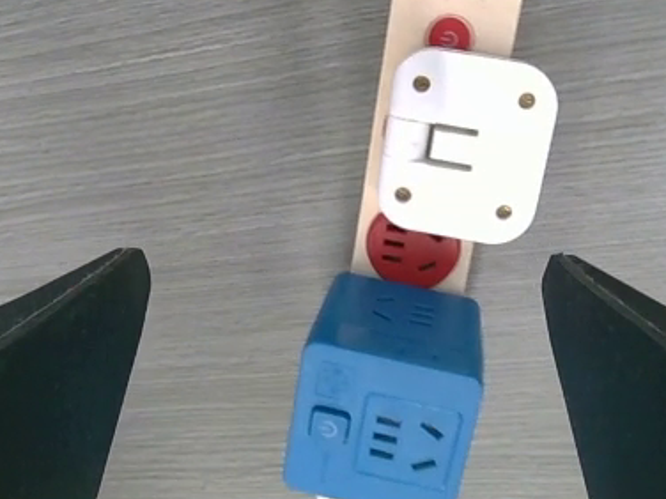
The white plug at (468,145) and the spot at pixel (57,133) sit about 7.6 inches from each other.
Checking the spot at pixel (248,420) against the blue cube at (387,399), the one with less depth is the blue cube at (387,399).
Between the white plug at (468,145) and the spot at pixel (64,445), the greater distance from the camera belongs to the white plug at (468,145).
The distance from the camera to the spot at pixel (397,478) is 9.3 inches.
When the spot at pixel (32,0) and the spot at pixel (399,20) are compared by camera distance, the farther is the spot at pixel (32,0).
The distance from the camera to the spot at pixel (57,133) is 12.5 inches.
